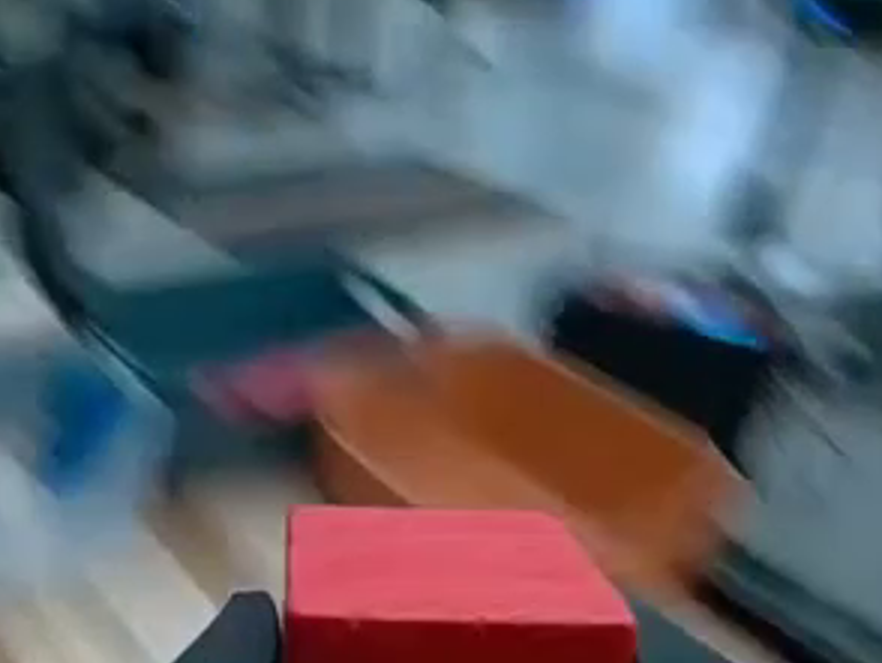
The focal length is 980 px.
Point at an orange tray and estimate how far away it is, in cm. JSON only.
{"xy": [466, 424], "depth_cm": 62.0}
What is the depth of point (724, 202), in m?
4.093
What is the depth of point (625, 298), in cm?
216.4
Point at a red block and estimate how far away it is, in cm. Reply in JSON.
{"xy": [460, 652], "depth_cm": 8.4}
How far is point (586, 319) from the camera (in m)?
2.134
